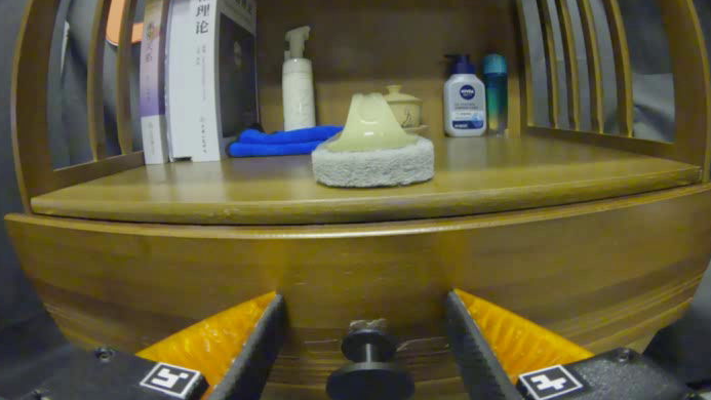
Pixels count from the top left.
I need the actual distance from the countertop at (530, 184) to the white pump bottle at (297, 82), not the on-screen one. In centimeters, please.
approx. 36.1 cm
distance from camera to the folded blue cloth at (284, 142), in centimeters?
approx. 34.3 cm
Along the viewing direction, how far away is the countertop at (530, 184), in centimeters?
approx. 15.6 cm
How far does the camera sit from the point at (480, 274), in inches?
approx. 5.7 in
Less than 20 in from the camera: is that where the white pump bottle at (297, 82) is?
yes
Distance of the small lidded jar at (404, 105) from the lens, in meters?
approx. 0.392 m
